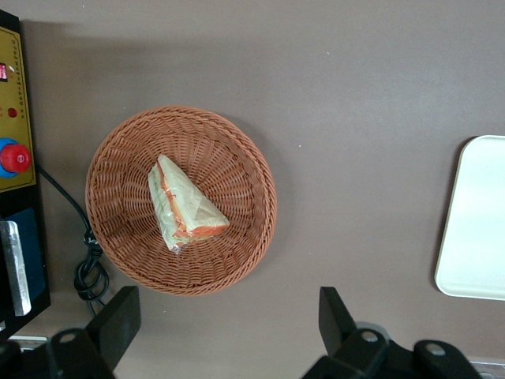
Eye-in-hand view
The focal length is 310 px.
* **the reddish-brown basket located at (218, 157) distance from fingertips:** 13.1in
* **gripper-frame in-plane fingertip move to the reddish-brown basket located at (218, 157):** 1.7in to the left; 2.2in up
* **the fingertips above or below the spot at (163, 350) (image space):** above
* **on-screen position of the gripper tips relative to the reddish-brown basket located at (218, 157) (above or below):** below
